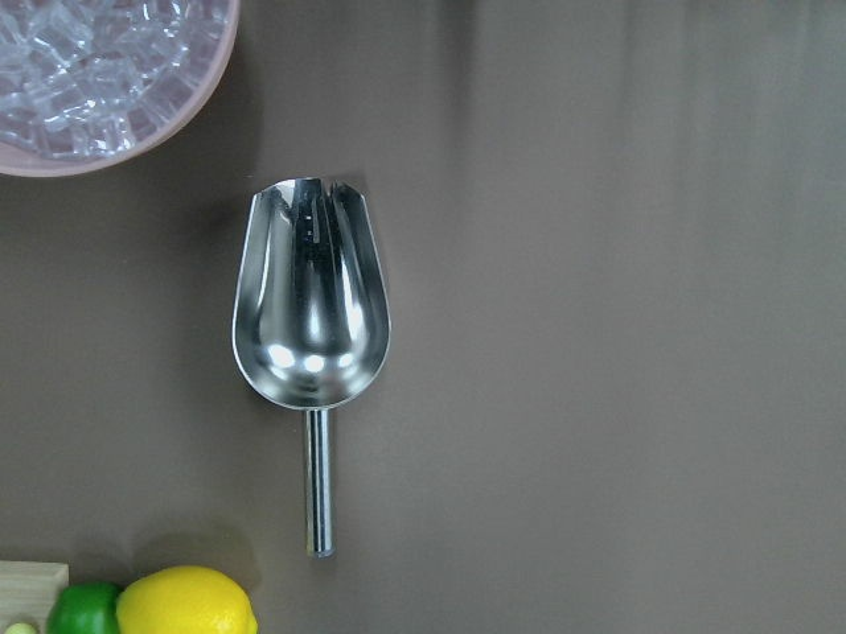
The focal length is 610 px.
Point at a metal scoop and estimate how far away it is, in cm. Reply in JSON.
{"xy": [309, 322], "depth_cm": 38.5}
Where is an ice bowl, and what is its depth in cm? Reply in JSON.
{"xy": [103, 78], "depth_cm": 32.4}
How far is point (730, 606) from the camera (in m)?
0.478
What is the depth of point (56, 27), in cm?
32.3
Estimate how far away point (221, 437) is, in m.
0.426
